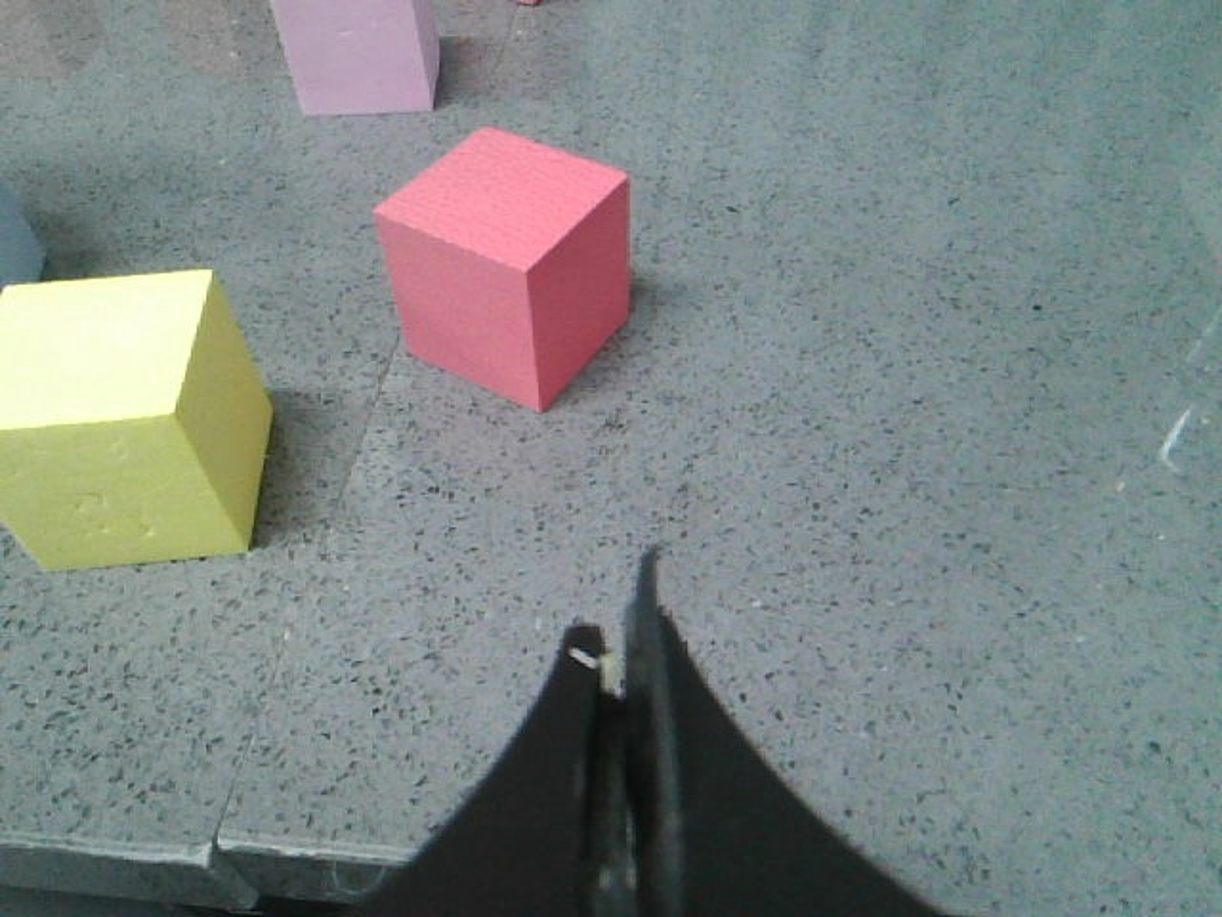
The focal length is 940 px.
Tell me how wide the red cube at <506, 237> is. Measure in cm.
=> 9.6
Please determine how far apart the red cube at <506, 237> and the yellow cube at <134, 400> are. Measure in cm.
=> 11.4
Report the depth value at the yellow cube at <134, 400>. Measure in cm.
=> 24.4
